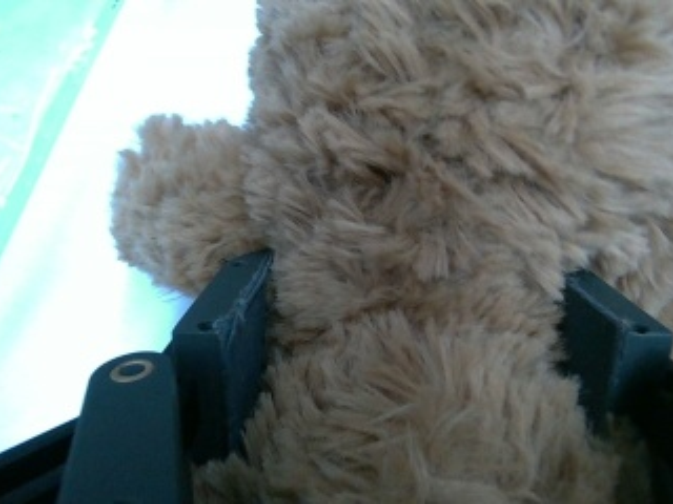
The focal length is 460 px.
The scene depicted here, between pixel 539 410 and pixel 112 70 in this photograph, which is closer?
pixel 539 410

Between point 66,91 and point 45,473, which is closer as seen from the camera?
point 45,473

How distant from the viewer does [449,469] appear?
76mm

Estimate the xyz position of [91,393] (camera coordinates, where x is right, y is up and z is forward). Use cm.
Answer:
(-3.3, -1.9, 6.3)

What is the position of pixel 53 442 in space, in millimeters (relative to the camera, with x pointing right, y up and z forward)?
(-40, -27, 65)

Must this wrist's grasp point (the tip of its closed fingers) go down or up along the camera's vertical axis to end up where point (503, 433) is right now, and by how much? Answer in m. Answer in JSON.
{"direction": "down", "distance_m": 0.024}

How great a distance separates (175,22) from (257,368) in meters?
0.20

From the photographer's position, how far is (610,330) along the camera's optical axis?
0.07 metres

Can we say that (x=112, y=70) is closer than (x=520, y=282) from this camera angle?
No

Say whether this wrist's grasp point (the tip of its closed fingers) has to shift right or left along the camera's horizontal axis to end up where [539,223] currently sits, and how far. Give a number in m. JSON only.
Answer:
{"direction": "right", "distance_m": 0.023}

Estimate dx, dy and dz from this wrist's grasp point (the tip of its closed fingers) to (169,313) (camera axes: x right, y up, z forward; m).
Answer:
(-0.082, -0.017, 0.073)

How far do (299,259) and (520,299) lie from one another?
4.3 centimetres

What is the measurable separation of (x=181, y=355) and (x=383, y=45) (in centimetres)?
6.6

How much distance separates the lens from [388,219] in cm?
8.8

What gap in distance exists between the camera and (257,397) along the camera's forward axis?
89 millimetres

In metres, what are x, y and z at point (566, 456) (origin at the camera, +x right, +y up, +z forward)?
(0.039, -0.034, 0.075)

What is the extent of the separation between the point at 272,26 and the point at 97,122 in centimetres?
15.4

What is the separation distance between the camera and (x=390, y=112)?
8.6cm

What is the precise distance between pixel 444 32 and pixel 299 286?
0.183 feet

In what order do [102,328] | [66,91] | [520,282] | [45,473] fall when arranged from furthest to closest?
[66,91] → [102,328] → [520,282] → [45,473]

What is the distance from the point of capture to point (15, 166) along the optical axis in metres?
0.21

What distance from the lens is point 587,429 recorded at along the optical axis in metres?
0.08

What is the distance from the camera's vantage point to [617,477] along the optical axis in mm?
72

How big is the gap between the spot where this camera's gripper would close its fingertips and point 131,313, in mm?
123

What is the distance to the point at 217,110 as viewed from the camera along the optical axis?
0.21m

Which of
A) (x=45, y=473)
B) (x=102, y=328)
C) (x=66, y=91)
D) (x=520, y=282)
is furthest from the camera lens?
(x=66, y=91)

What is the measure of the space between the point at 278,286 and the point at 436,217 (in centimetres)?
3.4
